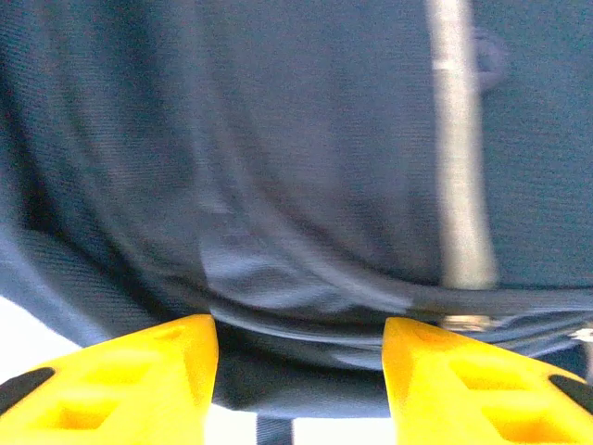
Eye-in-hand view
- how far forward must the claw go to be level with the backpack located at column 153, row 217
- About 0.3 in.
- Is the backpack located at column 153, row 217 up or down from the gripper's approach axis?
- Up.
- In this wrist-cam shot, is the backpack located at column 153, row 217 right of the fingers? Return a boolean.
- False
